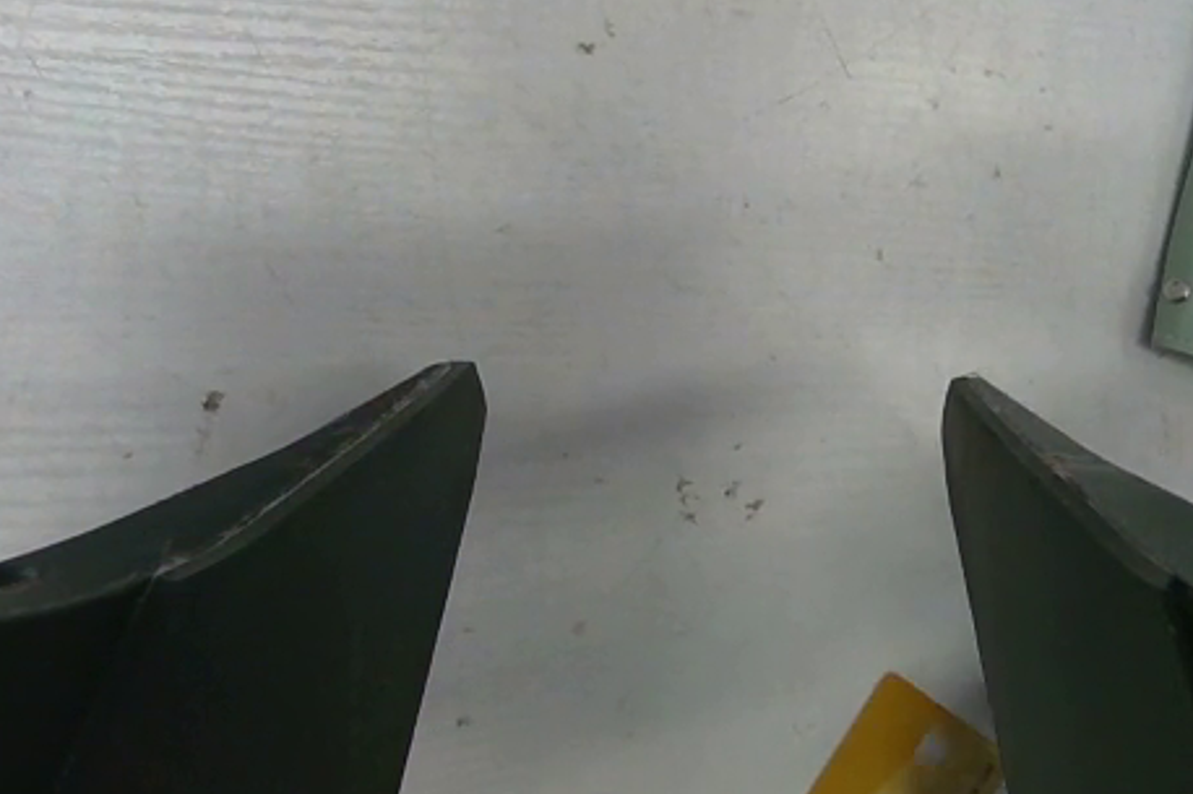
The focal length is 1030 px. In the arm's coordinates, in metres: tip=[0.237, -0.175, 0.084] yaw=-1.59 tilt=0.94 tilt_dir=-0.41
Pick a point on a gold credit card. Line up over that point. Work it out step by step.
Gold credit card: at (912, 771)
Where the gripper would land: (567, 346)
Gap right in the picture ≈ 0.091 m
Gap up in the picture ≈ -0.114 m
Picture right, in the arm's axes = (cos(yaw), sin(yaw)) = (cos(-1.59), sin(-1.59)) = (-0.019, -1.000)
Picture up, in the arm's axes = (-sin(yaw), cos(yaw)) = (1.000, -0.019)
Move = gap right × picture right + gap up × picture up = 0.091 × (-0.019, -1.000) + (-0.114) × (1.000, -0.019) = (-0.116, -0.089) m
New position = tip + move = (0.237, -0.175) + (-0.116, -0.089) = (0.121, -0.264) m
Distance to move = √((-0.116)² + (-0.089)²) = 0.146 m
Already lined up (within 0.02 m)? 0.146 ≥ 0.02, so no
